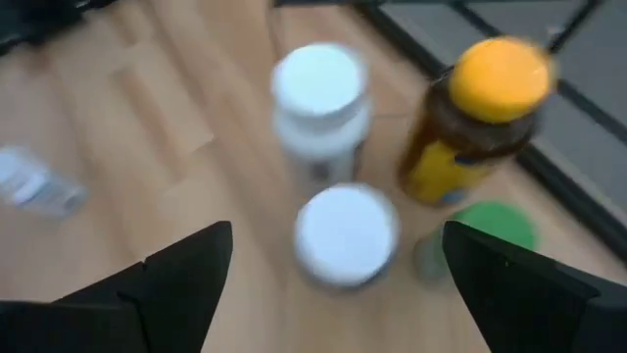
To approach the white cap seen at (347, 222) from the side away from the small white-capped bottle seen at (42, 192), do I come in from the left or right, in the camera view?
right
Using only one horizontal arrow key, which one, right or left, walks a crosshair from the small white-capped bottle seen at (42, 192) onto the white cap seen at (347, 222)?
right
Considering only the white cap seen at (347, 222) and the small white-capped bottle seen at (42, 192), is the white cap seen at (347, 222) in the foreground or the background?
the foreground
